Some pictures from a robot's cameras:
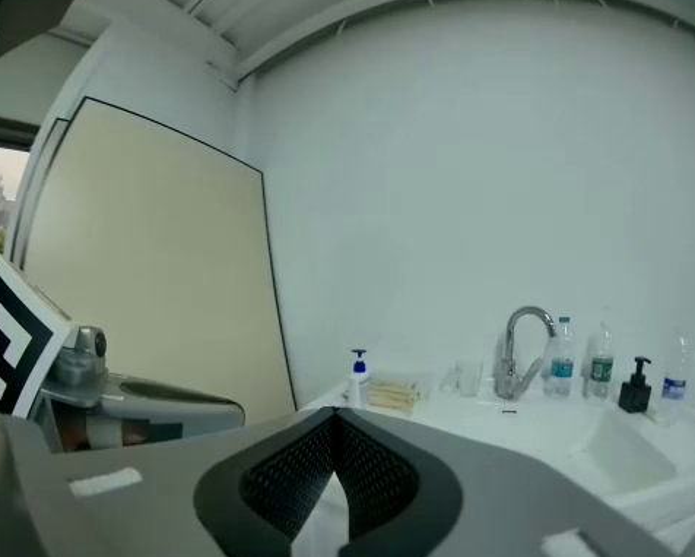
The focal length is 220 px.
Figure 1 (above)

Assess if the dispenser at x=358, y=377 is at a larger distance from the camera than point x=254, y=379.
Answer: nope
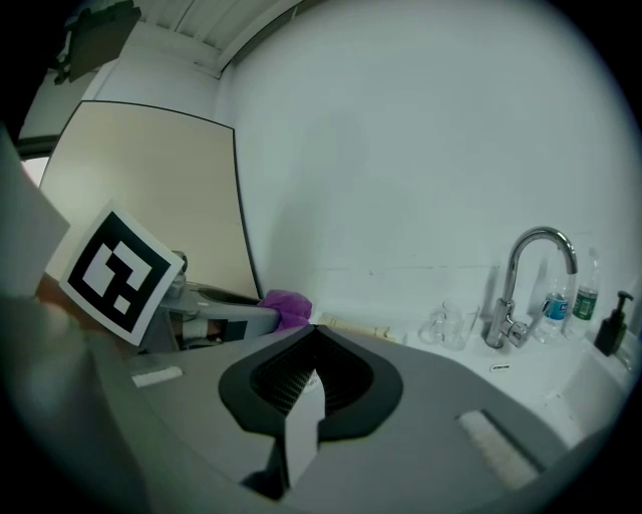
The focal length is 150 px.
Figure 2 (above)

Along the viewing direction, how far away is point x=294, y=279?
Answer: approx. 0.554 metres
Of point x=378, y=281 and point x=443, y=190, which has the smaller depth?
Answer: point x=443, y=190
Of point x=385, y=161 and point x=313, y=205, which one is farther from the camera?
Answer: point x=313, y=205
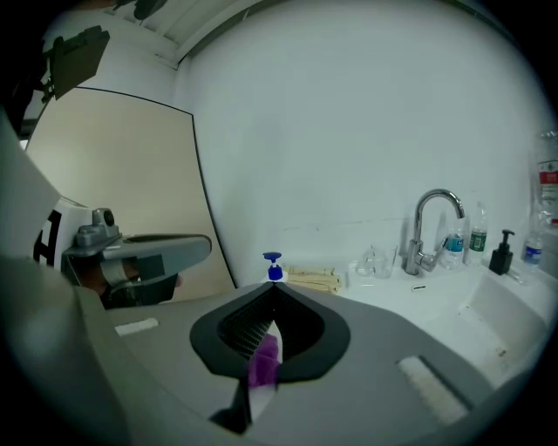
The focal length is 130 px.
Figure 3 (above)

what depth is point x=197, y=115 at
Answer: approx. 0.645 metres
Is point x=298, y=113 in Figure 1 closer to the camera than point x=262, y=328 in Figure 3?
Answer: nope
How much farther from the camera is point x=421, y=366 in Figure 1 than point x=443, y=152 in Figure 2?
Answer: 0.416 metres
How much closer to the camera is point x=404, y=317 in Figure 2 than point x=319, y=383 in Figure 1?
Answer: 0.466 metres
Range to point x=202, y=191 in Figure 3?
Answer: approx. 0.657 metres
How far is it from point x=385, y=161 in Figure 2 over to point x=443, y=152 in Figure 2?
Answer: approx. 0.152 metres
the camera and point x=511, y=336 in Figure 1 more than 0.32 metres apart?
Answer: yep
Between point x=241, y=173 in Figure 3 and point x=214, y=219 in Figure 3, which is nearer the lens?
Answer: point x=241, y=173 in Figure 3
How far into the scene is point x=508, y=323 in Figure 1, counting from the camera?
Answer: approx. 0.528 metres
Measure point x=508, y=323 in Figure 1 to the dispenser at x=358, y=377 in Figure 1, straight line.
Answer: approx. 0.442 metres
